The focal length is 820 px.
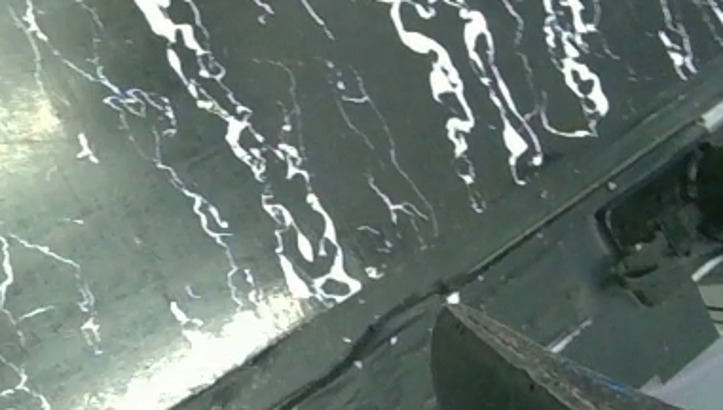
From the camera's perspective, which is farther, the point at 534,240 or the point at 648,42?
the point at 648,42

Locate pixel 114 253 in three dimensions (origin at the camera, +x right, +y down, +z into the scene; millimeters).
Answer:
(-120, 23, 385)

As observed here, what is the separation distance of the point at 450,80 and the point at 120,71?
8.11 inches

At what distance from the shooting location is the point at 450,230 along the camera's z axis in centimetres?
49.8

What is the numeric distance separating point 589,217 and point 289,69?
22.4 cm

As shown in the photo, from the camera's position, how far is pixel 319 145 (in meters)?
0.458

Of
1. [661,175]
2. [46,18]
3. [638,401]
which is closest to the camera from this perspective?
[638,401]

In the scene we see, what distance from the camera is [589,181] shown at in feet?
1.848

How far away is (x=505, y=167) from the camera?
0.527 m

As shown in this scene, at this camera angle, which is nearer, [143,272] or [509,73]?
[143,272]

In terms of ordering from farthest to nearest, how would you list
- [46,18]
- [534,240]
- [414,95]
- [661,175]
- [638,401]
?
[661,175], [534,240], [414,95], [46,18], [638,401]

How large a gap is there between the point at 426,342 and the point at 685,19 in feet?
1.073

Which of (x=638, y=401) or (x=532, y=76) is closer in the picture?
(x=638, y=401)

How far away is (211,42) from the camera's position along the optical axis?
1.420 ft

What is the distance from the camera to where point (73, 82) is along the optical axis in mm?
388

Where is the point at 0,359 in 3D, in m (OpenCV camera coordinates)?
(-0.162, 0.070, 0.348)

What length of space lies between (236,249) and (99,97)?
0.341 ft

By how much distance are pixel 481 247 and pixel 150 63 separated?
0.224 metres

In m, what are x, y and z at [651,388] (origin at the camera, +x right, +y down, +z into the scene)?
(0.178, 0.115, 0.557)

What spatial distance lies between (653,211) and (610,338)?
0.091 m

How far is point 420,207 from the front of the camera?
48.7cm

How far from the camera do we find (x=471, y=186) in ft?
1.672

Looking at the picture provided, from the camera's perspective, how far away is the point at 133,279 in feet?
1.273
